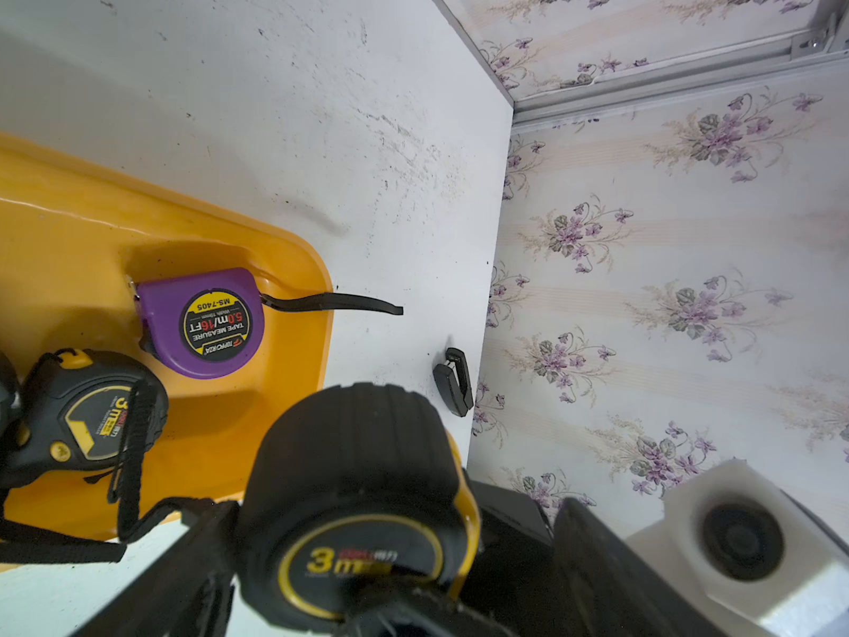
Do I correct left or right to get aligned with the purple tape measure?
left
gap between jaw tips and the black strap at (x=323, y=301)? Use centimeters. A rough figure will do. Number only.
19
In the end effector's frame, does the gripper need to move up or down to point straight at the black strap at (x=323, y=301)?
down
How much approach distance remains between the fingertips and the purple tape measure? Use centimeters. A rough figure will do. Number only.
14
